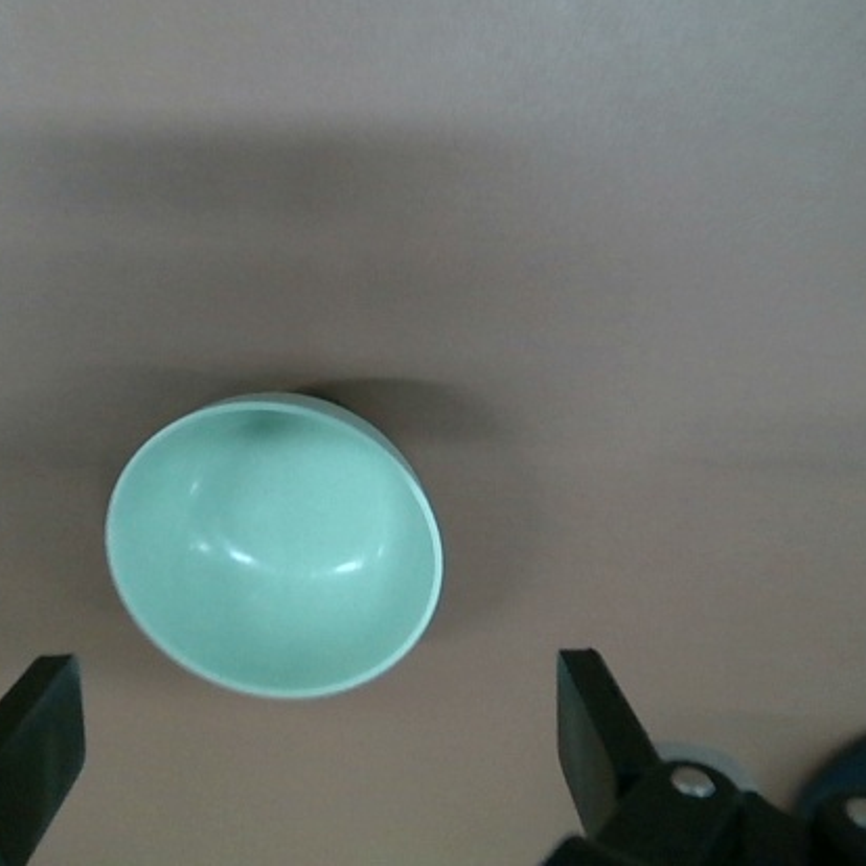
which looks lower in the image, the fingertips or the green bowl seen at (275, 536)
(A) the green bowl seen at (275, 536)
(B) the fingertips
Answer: B
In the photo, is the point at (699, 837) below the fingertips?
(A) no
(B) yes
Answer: B
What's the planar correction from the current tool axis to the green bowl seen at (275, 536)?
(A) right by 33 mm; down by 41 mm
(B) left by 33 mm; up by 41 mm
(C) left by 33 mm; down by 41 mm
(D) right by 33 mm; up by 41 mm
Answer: C
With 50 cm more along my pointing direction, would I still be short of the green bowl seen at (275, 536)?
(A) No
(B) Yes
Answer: A
